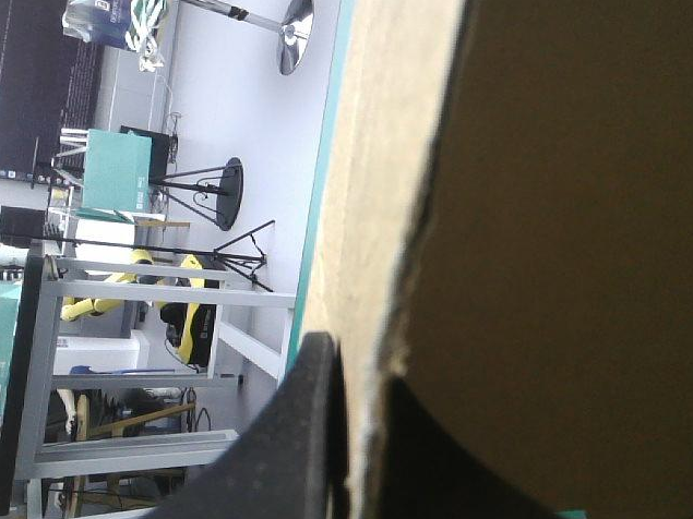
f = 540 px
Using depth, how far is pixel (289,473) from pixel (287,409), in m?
roughly 0.019 m
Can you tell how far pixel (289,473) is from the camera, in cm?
roughly 6.9 cm
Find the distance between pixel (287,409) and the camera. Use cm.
roughly 8.7 cm
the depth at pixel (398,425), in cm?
roughly 8.2 cm
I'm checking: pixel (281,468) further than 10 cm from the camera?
no
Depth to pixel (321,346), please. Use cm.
roughly 10.9 cm
